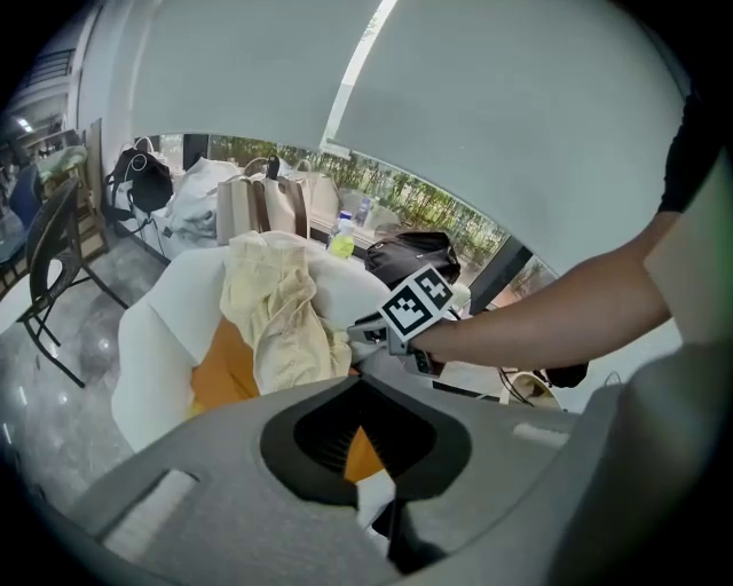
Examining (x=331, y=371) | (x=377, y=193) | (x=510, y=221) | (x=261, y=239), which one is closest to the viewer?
(x=331, y=371)

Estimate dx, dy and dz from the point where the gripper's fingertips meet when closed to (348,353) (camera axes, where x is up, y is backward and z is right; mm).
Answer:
(-81, -245, -40)

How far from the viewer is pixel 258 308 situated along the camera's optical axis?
288mm

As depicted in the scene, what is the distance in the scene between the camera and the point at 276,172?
455mm

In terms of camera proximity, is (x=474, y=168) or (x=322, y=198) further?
(x=322, y=198)

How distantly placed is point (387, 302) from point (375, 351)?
233 mm

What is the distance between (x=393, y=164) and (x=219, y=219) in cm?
55.0

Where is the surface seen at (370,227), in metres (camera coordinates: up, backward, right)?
(0.369, -0.973, 0.038)

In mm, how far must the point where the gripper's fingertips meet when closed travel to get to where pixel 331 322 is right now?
279

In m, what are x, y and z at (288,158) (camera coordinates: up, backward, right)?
(0.772, -0.817, -0.443)

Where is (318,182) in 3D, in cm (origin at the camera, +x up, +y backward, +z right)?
(54.2, -77.1, -22.5)

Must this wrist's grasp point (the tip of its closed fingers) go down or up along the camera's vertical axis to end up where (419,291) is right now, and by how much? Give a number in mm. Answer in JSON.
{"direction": "up", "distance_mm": 52}

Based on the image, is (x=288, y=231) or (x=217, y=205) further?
(x=288, y=231)

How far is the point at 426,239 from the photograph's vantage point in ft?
2.22

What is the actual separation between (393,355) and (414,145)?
55.7 centimetres

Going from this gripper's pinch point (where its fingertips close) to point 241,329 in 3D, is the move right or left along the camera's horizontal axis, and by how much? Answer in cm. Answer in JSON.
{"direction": "left", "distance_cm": 23.3}

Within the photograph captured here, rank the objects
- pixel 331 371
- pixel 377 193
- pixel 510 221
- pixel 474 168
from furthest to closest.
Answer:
pixel 377 193, pixel 510 221, pixel 474 168, pixel 331 371

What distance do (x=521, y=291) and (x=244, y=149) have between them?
194.0 cm

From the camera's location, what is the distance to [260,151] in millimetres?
795

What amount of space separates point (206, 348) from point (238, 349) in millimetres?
148

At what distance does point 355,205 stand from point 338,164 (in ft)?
0.81

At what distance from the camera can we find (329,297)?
0.39 m

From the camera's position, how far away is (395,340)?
9.67 inches

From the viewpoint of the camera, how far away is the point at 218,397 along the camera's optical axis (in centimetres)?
29.1

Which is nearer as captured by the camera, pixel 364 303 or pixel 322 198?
pixel 364 303

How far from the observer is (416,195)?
82.4 centimetres

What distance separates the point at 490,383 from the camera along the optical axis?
1.950 ft
